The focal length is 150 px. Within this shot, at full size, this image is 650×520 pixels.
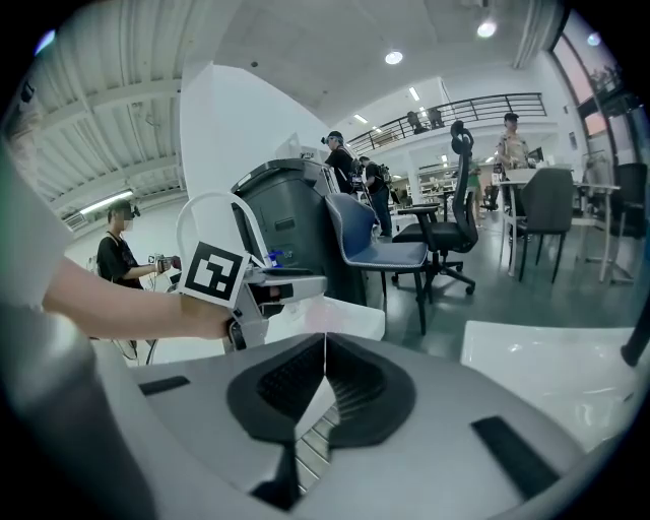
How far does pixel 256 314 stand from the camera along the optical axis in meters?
0.165

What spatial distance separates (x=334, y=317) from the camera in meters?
0.299

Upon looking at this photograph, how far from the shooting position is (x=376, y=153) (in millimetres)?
4321

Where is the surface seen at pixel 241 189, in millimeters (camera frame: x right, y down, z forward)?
(-464, -390, 751)

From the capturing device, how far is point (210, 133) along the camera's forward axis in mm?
693

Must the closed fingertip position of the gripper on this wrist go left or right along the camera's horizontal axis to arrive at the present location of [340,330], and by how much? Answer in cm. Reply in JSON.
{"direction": "right", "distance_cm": 3.6}

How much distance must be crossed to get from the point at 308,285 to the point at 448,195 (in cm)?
355.5

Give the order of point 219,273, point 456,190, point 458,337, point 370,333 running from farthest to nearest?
point 456,190 > point 458,337 > point 370,333 > point 219,273

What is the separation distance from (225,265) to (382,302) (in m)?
1.089

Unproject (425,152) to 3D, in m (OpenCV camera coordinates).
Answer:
(3.052, -3.247, 3.625)

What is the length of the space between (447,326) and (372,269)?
55.5 cm

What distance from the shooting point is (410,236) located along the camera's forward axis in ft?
3.071

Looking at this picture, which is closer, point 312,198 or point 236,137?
point 312,198

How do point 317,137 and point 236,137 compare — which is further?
point 317,137

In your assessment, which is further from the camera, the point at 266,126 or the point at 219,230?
the point at 266,126

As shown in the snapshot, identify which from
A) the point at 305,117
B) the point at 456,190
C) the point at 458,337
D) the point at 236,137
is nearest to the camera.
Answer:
the point at 458,337

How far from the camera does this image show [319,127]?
2429 mm

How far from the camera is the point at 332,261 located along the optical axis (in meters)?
0.836

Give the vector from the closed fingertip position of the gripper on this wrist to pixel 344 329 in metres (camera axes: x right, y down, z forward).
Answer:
(0.043, 0.074, 0.156)

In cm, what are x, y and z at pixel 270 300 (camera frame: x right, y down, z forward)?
(-7.1, 5.4, 19.3)

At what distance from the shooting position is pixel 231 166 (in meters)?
1.395

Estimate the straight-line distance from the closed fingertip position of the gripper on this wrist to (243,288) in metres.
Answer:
0.099

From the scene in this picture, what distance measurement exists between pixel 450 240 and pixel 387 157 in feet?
15.706

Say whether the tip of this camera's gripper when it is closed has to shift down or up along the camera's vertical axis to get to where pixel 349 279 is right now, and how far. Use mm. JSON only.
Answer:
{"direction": "down", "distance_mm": 75}

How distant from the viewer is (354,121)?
4399 millimetres

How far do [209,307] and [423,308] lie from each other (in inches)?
32.30

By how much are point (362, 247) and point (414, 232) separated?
1.297 feet
